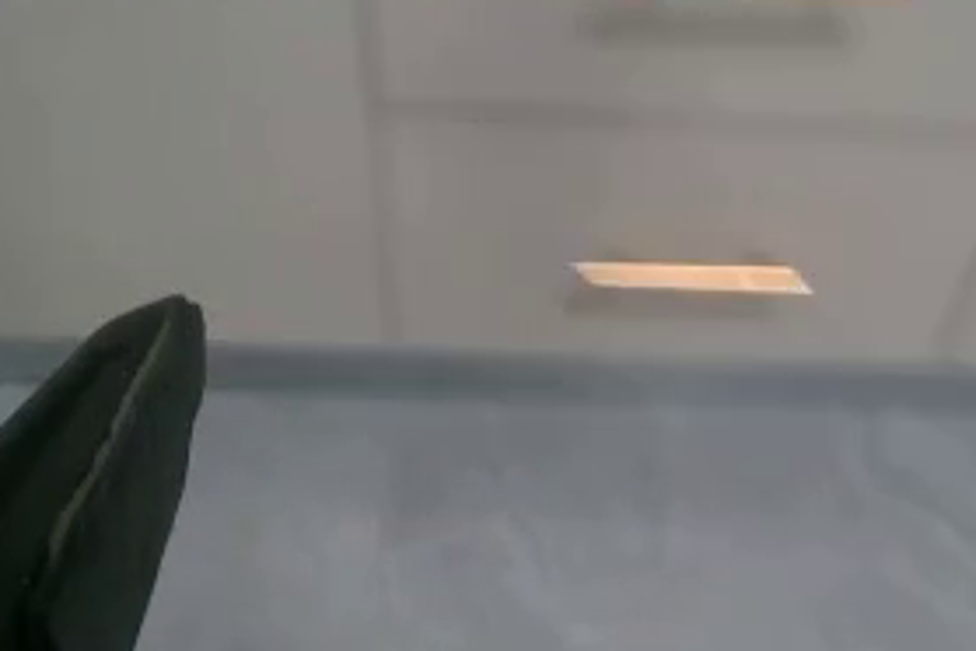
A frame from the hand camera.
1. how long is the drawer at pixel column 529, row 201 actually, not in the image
Looks like 14.6 in.
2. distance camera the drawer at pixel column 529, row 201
It's roughly 27.4 in from the lens.
